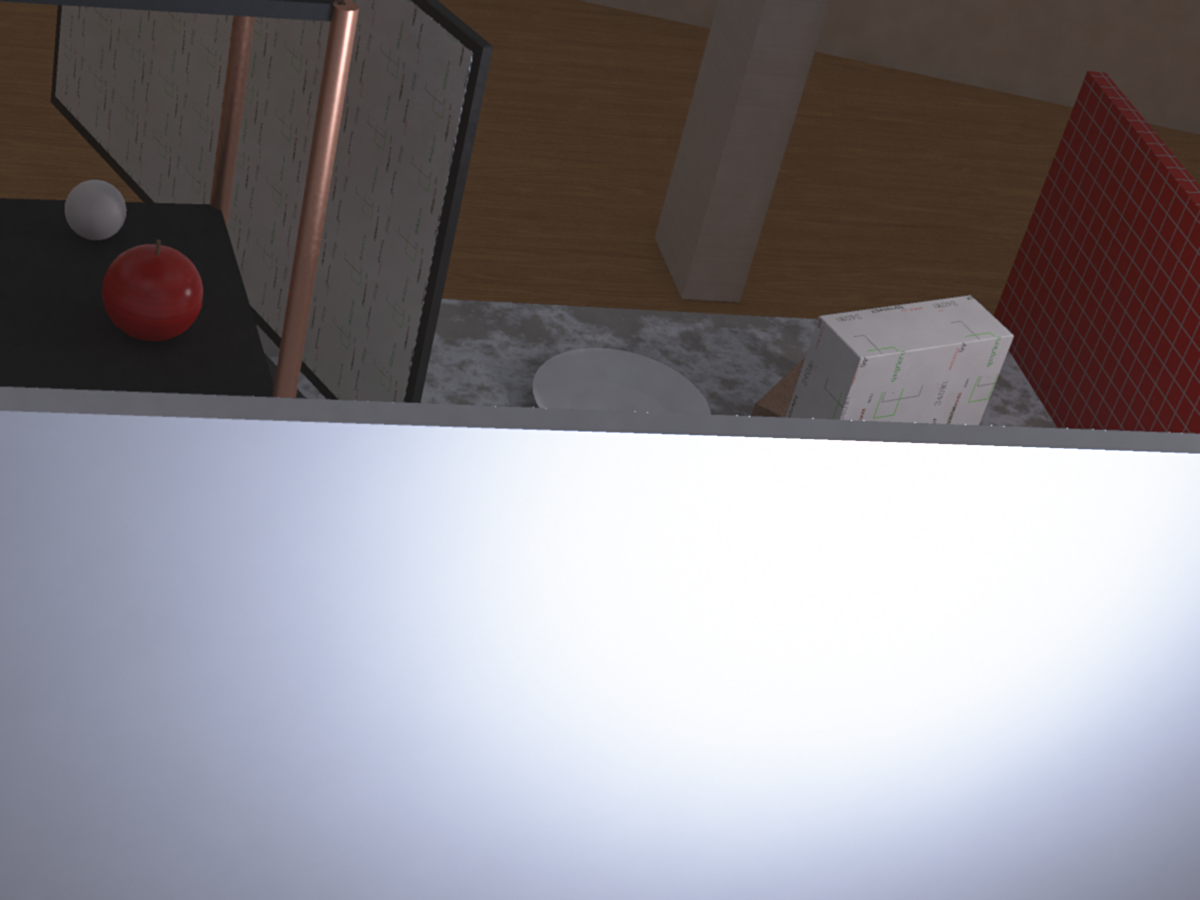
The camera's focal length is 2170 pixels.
From the camera's viewpoint, the closer of the ball at (95, 210) and the surface at (598, 370) is the ball at (95, 210).
The depth of the surface at (171, 190) is 1.75 metres.
Between the surface at (307, 372) and the surface at (598, 403), the one that comes first in depth is the surface at (307, 372).
The surface at (598, 370) lies at a distance from the ball at (95, 210) of about 0.64 metres.
Of the surface at (453, 743) and the surface at (406, 180), the lower depth value goes to the surface at (453, 743).
The straight-line distance between the surface at (406, 180) and the surface at (598, 403) is 0.49 metres.
From the viewpoint of this photo, the surface at (826, 400) is 1.74 metres away.
